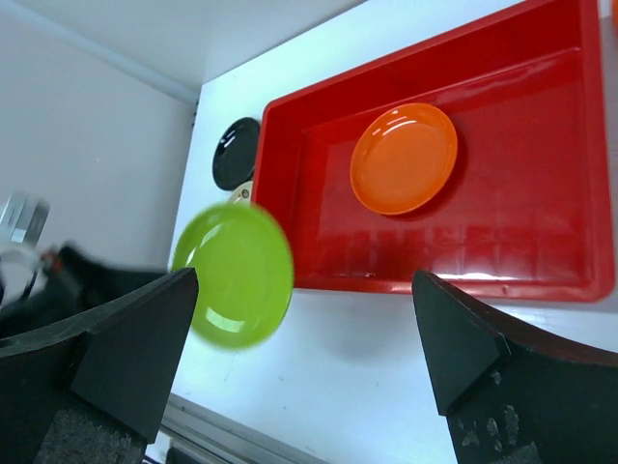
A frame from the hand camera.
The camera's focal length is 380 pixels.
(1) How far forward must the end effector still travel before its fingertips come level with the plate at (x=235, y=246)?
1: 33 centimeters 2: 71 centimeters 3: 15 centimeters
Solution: 3
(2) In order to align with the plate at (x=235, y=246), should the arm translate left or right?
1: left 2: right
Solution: 1
